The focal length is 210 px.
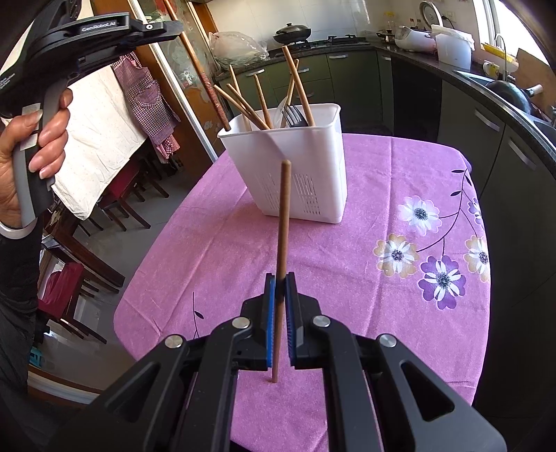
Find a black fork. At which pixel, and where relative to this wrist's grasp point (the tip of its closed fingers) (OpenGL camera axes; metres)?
(295, 116), offset (0.022, 0.169, -0.098)

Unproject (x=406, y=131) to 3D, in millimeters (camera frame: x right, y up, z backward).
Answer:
(867, 651, -1121)

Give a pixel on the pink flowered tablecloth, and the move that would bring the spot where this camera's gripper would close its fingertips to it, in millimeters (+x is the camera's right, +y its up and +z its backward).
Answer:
(347, 263), offset (89, -7, -130)

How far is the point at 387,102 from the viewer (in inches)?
50.33

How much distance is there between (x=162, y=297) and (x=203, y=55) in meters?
1.807

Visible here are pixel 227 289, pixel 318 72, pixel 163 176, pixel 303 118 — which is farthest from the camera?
pixel 163 176

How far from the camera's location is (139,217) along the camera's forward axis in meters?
1.619

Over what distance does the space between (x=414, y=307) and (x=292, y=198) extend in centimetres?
21.1

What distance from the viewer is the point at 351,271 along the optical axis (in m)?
0.251

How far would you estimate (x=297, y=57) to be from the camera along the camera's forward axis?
3.898 feet

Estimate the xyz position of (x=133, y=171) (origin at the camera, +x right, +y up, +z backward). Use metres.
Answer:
(-1.269, 0.515, -1.542)

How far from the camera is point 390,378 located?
0.156ft

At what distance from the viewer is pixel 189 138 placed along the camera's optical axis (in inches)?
49.04

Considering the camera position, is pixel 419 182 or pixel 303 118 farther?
pixel 419 182

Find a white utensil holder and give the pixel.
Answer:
(295,166)

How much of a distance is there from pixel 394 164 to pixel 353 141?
0.115 meters

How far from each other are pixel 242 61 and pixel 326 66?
65.0cm

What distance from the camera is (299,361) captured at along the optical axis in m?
0.066

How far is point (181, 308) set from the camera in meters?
0.289

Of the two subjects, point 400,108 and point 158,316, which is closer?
point 158,316
